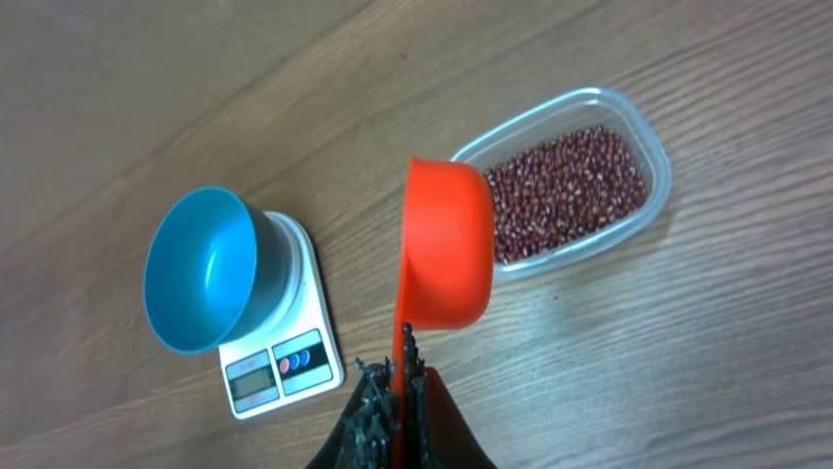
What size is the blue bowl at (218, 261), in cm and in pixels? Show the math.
Physical span ≈ 16.6 cm
Opposite edges: (166, 344), (254, 209)
Apparent span = √((254 - 166)² + (344 - 209)²) = 161 px
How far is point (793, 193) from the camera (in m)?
0.30
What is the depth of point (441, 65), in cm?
46.3
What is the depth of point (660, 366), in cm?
31.8
